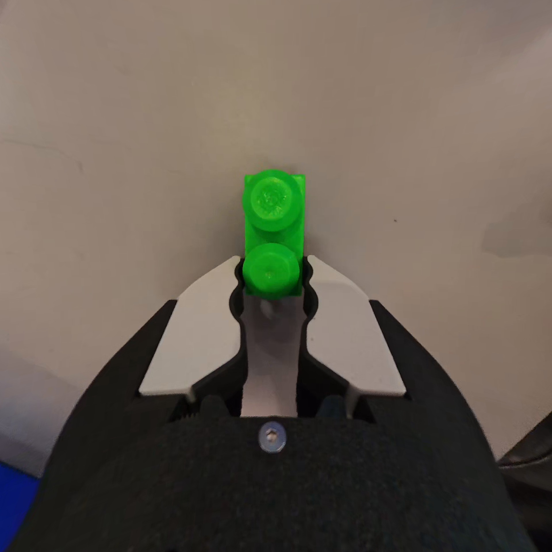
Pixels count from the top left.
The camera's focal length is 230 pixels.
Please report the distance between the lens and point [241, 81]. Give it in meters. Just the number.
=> 0.13
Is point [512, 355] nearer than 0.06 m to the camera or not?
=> no
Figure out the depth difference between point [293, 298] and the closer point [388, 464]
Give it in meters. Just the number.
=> 0.11
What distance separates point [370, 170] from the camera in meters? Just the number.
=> 0.14
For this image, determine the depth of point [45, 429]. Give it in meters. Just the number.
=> 0.17
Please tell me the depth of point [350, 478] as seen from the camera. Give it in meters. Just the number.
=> 0.04
